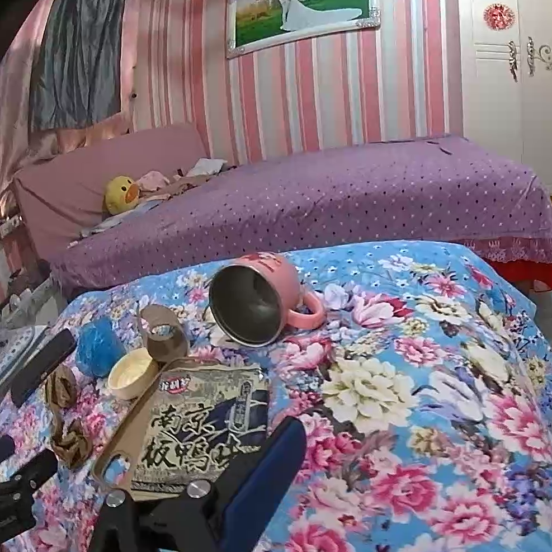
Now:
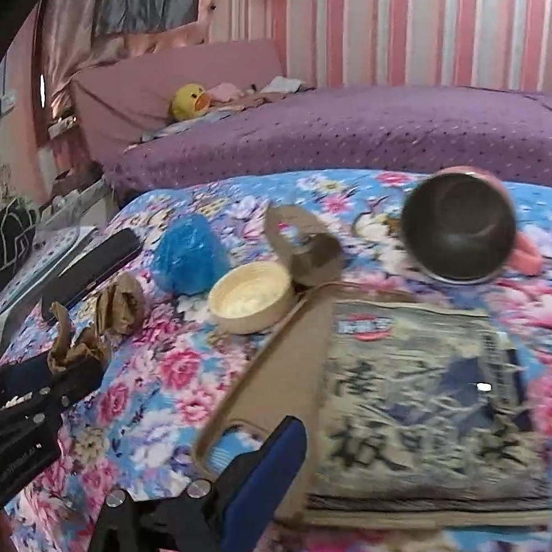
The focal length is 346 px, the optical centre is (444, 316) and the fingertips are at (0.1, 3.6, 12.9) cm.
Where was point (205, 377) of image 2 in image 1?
[107, 428]
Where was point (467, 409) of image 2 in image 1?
[218, 432]
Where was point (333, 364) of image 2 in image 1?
[154, 409]
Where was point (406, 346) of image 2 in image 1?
[195, 394]
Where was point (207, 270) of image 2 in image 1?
[108, 358]
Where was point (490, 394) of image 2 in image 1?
[233, 421]
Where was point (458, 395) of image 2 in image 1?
[216, 423]
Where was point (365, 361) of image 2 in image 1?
[171, 406]
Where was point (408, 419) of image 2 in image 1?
[184, 439]
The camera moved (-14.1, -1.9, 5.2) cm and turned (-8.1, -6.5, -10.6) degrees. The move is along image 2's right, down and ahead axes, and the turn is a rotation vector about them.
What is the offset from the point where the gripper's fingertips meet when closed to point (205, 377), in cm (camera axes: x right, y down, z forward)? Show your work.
In image 1: (107, 428)
Lens distortion: too large to triangulate
Estimated depth ≈ 16.2 cm
Right of the camera ≈ -13.8 cm
Down from the camera ≈ 3.5 cm
From the fingertips = (right, down, depth) - fingertips = (-13.8, 3.5, 16.2) - (0.1, 3.6, 12.9) = (-13.9, -0.1, 3.3) cm
Between the fingers? no
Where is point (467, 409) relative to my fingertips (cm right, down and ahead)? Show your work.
In image 1: (218, 432)
Lens distortion: too large to triangulate
Estimated depth ≈ 14.4 cm
Right of the camera = (x - centre x) × depth / focal length = (467 - 444) × 14.4 / 346 = 1.0 cm
Down from the camera = (y - centre y) × depth / focal length = (409 - 316) × 14.4 / 346 = 3.9 cm
From the fingertips = (right, down, depth) - fingertips = (1.0, 3.9, 14.4) - (0.1, 3.6, 12.9) = (0.9, 0.3, 1.5) cm
Between the fingers? maybe
